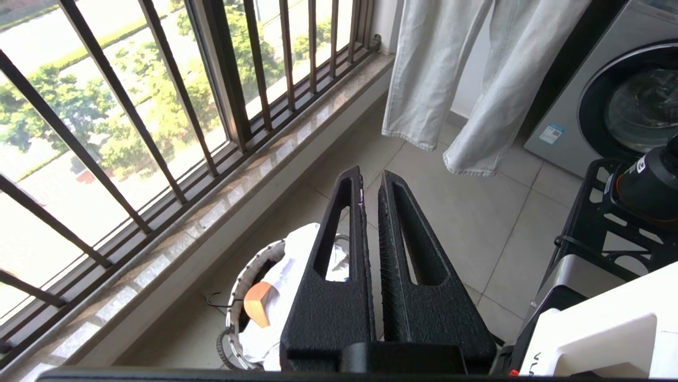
### Please report the distance between the lens and the spot at pixel (453, 19). Answer in m. Reply in plain English.
It's roughly 0.81 metres from the lens.

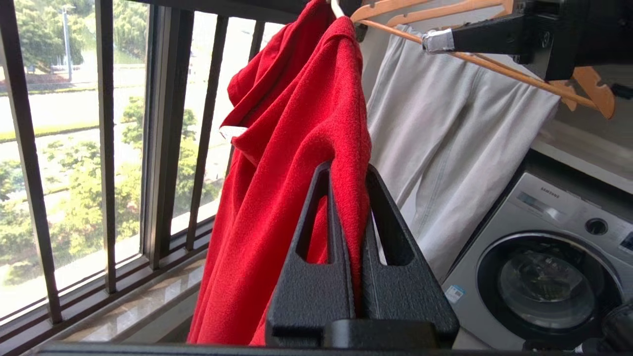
### Please report the distance between the lens and the spot at pixel (433, 97). Answer in m. Reply in plain English.
It's roughly 0.74 metres from the lens.

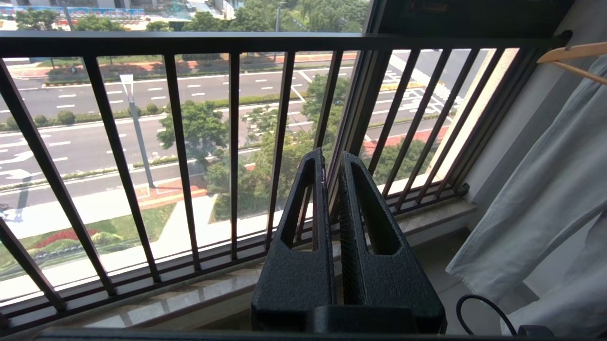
### Please report the distance between the lens and the spot at pixel (170, 276). Answer in m. Reply in plain English.
It's roughly 1.05 metres from the lens.

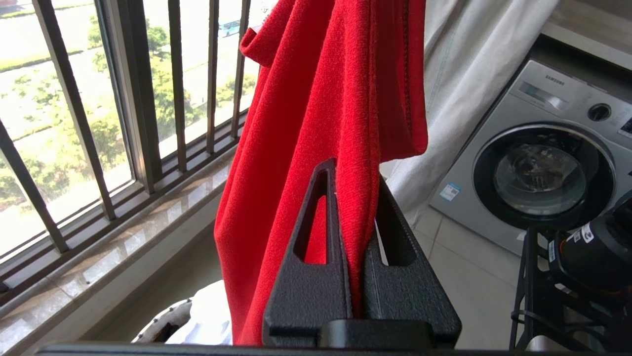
### Please report the distance between the lens and the spot at pixel (535, 170). Answer in m. Reply in plain English.
It's roughly 1.47 metres from the lens.

